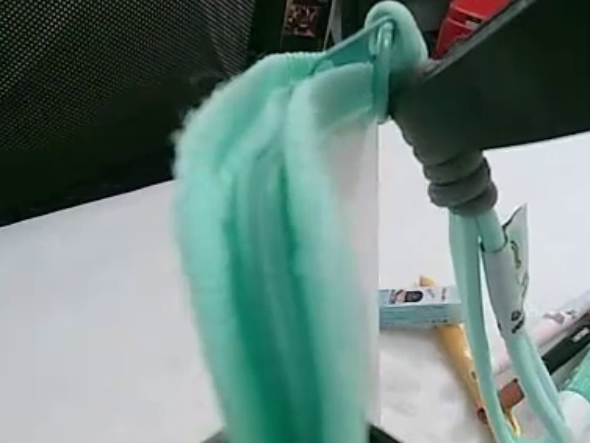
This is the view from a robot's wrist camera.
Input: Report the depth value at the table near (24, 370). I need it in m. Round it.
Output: 0.38 metres
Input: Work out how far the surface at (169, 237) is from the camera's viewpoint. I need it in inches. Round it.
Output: 19 inches
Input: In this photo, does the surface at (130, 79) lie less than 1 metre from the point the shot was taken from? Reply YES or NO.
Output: YES
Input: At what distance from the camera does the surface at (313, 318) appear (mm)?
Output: 95 millimetres
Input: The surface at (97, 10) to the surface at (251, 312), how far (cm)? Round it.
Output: 57 centimetres
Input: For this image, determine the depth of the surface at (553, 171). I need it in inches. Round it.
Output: 21 inches
